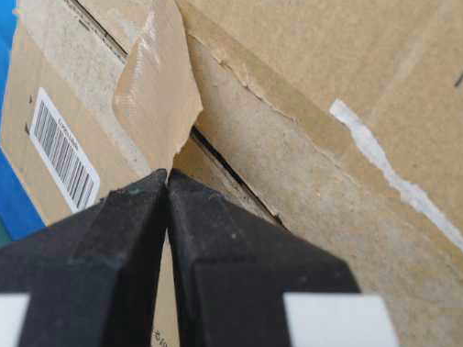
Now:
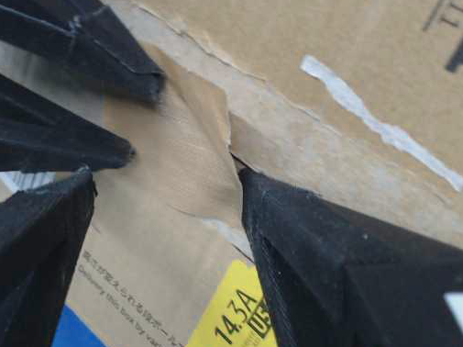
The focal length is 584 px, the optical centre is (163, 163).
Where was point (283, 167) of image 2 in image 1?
[299, 212]
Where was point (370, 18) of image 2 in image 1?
[403, 67]
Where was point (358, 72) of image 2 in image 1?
[385, 122]
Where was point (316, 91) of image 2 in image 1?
[341, 137]
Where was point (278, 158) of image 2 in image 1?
[295, 202]
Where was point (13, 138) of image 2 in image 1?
moved
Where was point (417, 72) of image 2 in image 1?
[444, 130]
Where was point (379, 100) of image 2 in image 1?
[402, 154]
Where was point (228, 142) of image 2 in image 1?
moved
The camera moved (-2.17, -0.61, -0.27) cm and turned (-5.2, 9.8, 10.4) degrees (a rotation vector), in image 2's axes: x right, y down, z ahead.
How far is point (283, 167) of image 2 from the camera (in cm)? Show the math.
In image 1: (299, 212)
Lens distortion: small
Corrected for the turn = (299, 212) rotated by (5.2, -9.8, -10.4) degrees = (199, 143)
Parallax in x = 199 - 283 = -84 px
Pixels from centre = 199 - 163 = 36 px
Depth = (focal length * move right - pixels from centre * move ahead) / parallax = (584 * (-2.17) - 36 * (-0.27)) / (-84) = (-1267.28 - (-9.72)) / (-84) = -1257.56 / (-84) = 15.0 cm
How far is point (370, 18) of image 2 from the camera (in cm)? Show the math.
In image 1: (403, 67)
Lens distortion: small
Corrected for the turn = (403, 67) rotated by (5.2, -9.8, -10.4) degrees = (272, -14)
Parallax in x = 272 - 370 = -98 px
Pixels from centre = 272 - 163 = 109 px
Depth = (focal length * move right - pixels from centre * move ahead) / parallax = (584 * (-2.17) - 109 * (-0.27)) / (-98) = (-1267.28 - (-29.43)) / (-98) = -1237.85 / (-98) = 12.6 cm
